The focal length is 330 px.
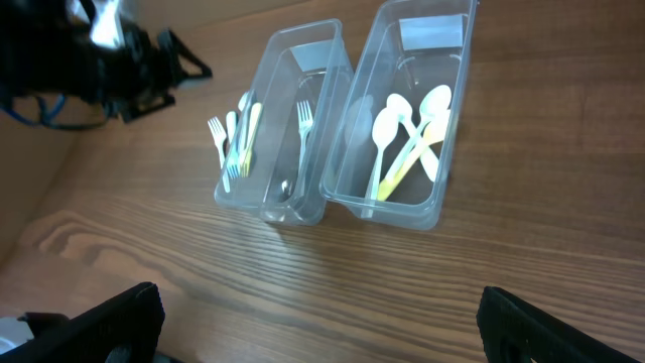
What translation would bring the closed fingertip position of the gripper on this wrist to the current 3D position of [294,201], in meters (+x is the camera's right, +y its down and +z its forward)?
(-0.031, -0.009, 0.318)

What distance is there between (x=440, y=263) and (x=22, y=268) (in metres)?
0.878

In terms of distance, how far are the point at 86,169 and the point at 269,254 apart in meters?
0.608

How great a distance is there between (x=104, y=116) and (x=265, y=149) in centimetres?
59.0

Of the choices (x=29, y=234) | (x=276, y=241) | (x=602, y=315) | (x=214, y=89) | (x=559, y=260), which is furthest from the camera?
(x=29, y=234)

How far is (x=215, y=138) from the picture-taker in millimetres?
646

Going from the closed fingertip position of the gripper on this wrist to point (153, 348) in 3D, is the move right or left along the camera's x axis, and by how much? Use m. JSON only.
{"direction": "left", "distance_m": 0.047}

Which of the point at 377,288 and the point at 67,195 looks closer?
the point at 377,288

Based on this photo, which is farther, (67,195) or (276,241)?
(67,195)

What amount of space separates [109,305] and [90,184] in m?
0.841

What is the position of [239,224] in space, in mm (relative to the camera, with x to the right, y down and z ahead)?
(-130, 71, 530)

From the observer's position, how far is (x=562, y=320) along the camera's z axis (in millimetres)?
315

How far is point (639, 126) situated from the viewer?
362 millimetres

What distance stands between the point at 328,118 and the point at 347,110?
0.138ft

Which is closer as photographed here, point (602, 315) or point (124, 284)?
point (602, 315)

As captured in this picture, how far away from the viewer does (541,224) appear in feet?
1.175

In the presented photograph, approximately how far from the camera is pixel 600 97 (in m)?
0.391

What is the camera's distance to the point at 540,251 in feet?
1.139

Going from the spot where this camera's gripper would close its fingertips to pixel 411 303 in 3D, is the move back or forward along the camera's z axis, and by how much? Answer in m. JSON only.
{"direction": "forward", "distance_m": 0.281}

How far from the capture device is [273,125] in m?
0.570

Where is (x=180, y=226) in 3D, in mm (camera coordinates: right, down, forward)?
(-246, 82, 580)

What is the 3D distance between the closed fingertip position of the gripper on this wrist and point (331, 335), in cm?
33.9

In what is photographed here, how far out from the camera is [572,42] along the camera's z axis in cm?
43.5

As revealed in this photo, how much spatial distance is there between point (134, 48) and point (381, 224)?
35.2cm

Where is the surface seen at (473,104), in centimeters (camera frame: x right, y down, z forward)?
(21.5, -10.6, 45.5)

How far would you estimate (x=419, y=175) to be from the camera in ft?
1.426

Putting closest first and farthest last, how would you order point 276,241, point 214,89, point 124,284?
point 276,241 < point 124,284 < point 214,89
